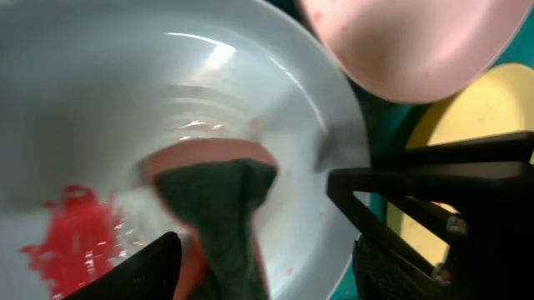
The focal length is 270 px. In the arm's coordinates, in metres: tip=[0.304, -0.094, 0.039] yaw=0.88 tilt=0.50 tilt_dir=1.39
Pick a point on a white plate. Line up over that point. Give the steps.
White plate: pixel (125, 70)
Spot straight below the gripper: (249, 227)
Gap right in the picture ≈ -0.040 m
Gap up in the picture ≈ 0.061 m
Picture right, in the arm's axes = (cos(yaw), sin(yaw)) = (cos(0.88), sin(0.88)) = (0.637, 0.771)
Picture up, in the arm's axes = (-sin(yaw), cos(yaw)) = (-0.771, 0.637)
Move = gap right · picture right + gap up · picture up = -0.040 · (0.637, 0.771) + 0.061 · (-0.771, 0.637) = (-0.073, 0.008) m
Target = tip + move = (0.304, -0.094) + (-0.073, 0.008) = (0.231, -0.086) m
Length of the move = √((-0.073)² + 0.008²) = 0.073 m
Lined up before moving (within 0.02 m)? 0.073 ≥ 0.02, so no
